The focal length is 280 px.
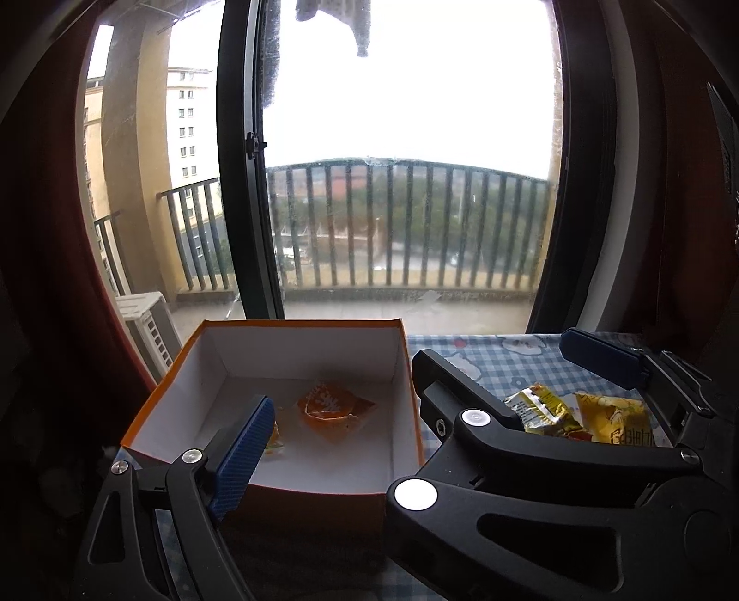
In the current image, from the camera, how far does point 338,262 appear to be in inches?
26.91

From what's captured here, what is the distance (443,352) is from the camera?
492 mm

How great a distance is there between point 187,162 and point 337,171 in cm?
203.1

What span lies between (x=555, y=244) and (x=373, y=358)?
560 mm

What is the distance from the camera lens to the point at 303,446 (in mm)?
326

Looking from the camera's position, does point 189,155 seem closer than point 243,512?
No

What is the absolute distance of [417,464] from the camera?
20.5cm

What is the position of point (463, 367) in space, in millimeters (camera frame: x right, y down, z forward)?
(151, 75, 457)

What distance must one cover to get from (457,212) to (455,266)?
0.140 m

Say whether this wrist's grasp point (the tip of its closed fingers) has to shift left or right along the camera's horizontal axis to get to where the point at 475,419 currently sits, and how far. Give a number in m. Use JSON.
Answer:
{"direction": "right", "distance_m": 0.025}

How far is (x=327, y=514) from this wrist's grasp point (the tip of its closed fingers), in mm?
149

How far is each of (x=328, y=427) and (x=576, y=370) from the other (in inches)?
17.73

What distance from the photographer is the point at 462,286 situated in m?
0.713

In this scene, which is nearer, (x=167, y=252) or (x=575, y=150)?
(x=575, y=150)

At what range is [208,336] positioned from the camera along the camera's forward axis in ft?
1.225

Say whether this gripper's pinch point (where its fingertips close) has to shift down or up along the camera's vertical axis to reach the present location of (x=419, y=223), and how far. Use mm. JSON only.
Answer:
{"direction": "up", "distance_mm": 262}

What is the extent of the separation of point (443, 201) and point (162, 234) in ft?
7.654

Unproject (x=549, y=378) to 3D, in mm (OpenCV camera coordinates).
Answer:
(307, 98, 422)

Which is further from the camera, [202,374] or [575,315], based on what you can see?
[575,315]

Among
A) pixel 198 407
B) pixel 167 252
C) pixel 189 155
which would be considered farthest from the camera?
pixel 167 252

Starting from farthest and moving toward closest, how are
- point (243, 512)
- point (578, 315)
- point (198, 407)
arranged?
point (578, 315) → point (198, 407) → point (243, 512)

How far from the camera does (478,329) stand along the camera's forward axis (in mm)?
777

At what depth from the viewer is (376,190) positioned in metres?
0.584

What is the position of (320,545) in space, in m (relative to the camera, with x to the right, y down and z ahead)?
(-0.055, 0.229, 0.223)

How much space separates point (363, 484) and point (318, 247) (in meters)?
0.537

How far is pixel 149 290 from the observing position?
1.900 metres

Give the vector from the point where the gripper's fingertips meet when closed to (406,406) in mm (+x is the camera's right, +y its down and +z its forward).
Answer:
(34, 52, 154)
